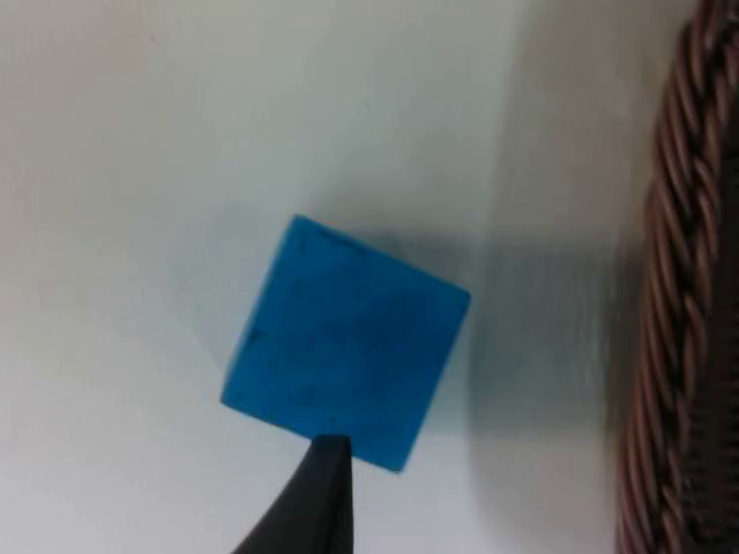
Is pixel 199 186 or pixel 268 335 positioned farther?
pixel 199 186

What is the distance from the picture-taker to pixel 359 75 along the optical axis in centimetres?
22.2

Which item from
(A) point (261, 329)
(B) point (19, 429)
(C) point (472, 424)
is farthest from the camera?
(C) point (472, 424)

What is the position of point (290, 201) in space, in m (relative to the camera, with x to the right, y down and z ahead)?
(-0.026, -0.027, 0.219)

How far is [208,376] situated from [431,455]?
7.4 centimetres

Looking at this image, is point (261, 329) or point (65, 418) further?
point (65, 418)

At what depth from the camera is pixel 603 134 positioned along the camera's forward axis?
238mm

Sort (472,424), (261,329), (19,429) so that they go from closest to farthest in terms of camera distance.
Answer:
(261,329) → (19,429) → (472,424)

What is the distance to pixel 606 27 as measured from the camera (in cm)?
23.8

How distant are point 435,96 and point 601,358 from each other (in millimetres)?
102

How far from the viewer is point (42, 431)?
20.6 cm

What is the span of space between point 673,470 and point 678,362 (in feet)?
0.09

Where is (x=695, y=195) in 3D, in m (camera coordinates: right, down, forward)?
(0.079, -0.023, 0.175)

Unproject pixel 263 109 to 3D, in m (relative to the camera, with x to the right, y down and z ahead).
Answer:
(-0.034, -0.055, 0.217)

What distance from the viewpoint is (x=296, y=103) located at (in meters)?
0.22

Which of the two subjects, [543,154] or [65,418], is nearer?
[65,418]

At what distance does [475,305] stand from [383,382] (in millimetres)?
65

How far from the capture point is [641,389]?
6.96 inches

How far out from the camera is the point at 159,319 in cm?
21.1

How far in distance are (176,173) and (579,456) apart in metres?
0.16

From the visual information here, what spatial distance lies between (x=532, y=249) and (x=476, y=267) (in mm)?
20

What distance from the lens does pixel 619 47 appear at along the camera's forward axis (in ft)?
0.78

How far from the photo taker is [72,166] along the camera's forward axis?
207 millimetres
